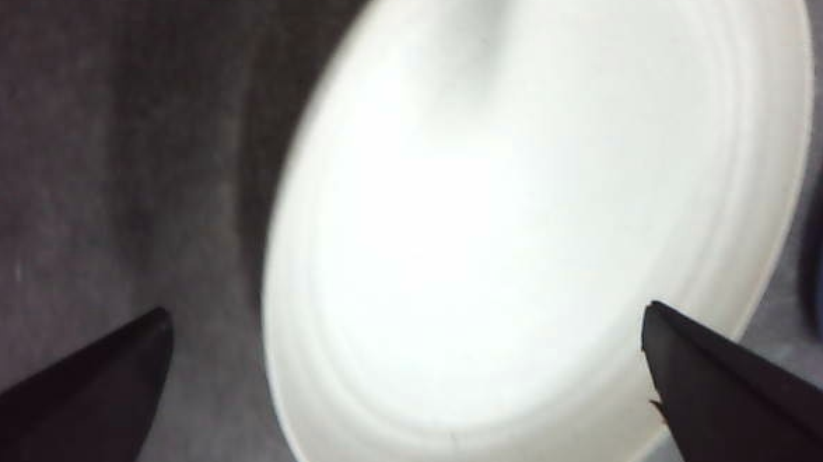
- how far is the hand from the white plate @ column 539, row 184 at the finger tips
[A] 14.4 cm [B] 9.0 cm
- B
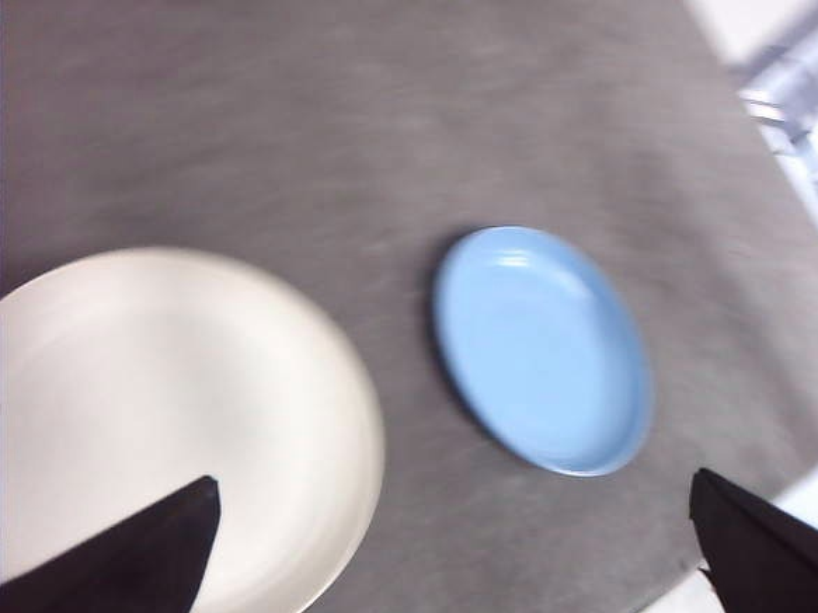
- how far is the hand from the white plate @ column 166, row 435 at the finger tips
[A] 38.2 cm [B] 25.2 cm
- B
